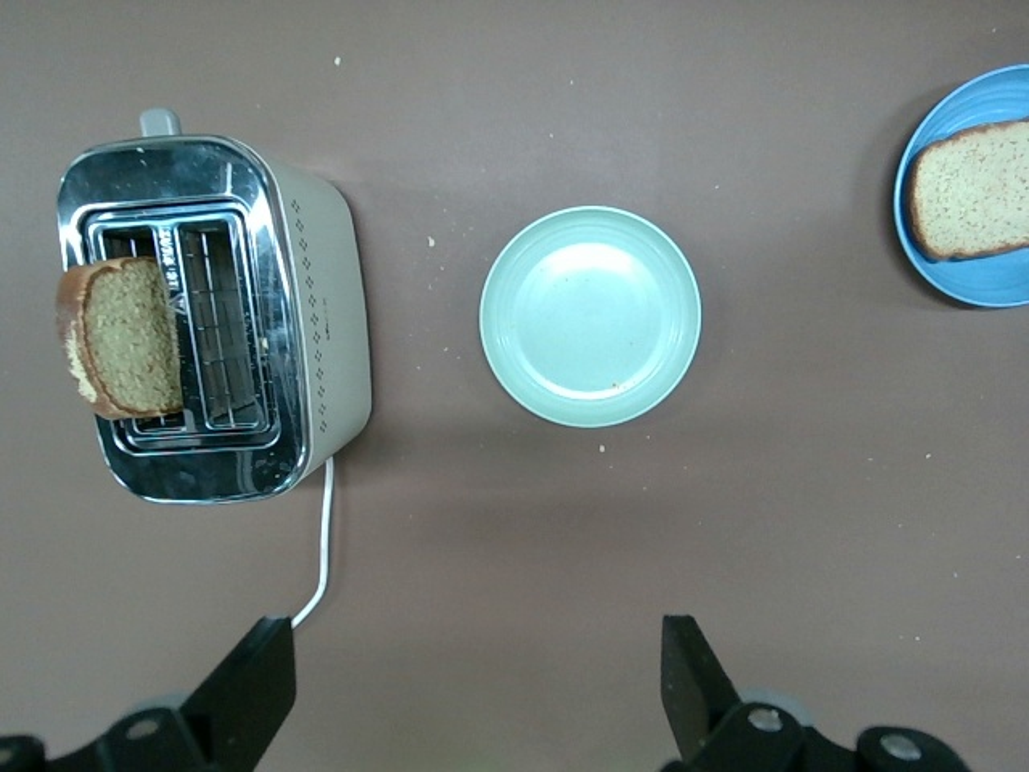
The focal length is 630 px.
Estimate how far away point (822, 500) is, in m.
0.607
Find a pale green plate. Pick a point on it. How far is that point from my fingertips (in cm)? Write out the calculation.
Where the fingertips would meet: pixel (480, 628), depth ≈ 16.4 cm
Pale green plate: pixel (590, 316), depth ≈ 57.6 cm
Ahead = object depth − fingertip depth = 57.6 − 16.4 = 41.2 cm
Right of the fingertips ≈ 7.6 cm
Down from the fingertips ≈ -13.3 cm
Distance = √(ahead² + right² + down²) = √(41.2² + 7.6² + (-13.3)²) = 44.0 cm
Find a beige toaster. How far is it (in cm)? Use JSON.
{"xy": [330, 306], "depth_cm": 48.1}
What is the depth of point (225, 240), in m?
0.439
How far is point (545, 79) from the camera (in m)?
0.548
